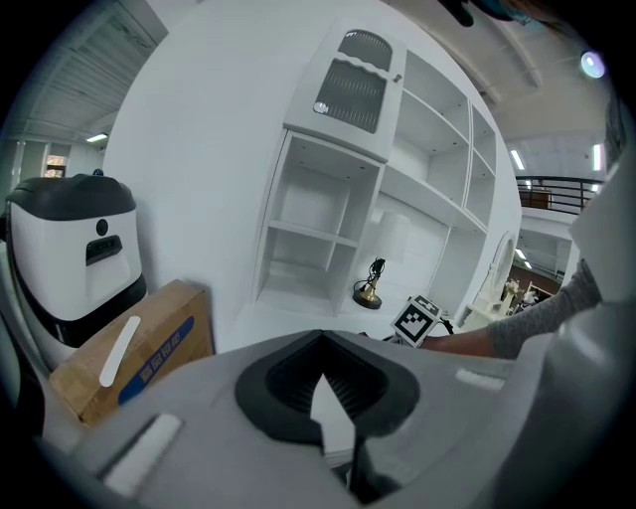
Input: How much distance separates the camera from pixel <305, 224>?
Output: 24.6 inches
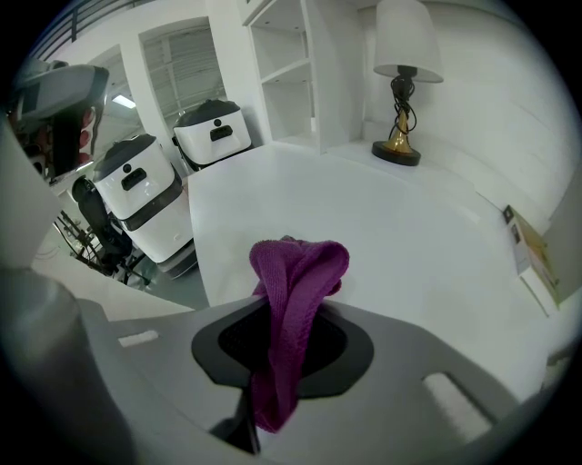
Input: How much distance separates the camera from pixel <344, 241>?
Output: 6.2 inches
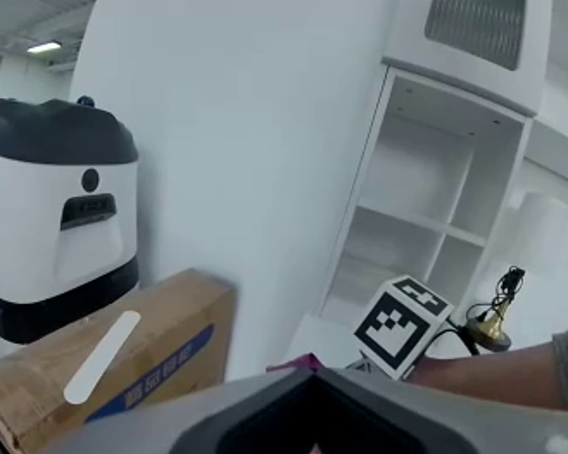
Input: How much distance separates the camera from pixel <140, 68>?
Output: 32.9 inches
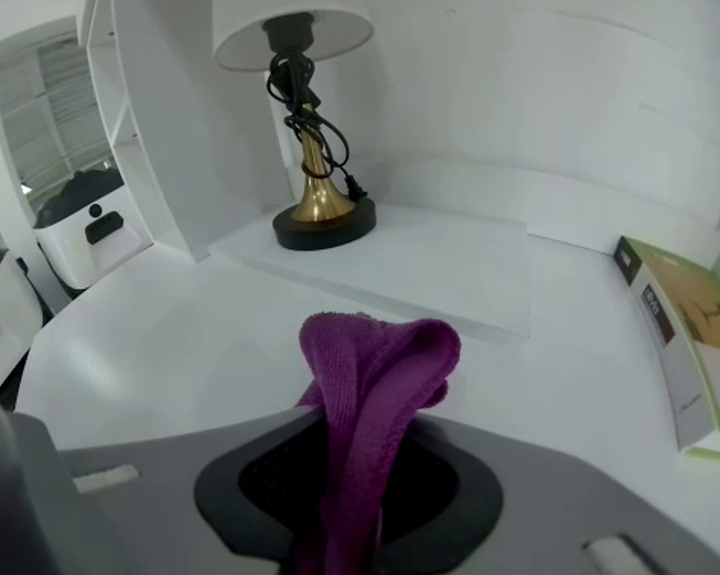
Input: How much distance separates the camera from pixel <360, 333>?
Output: 3.8 inches
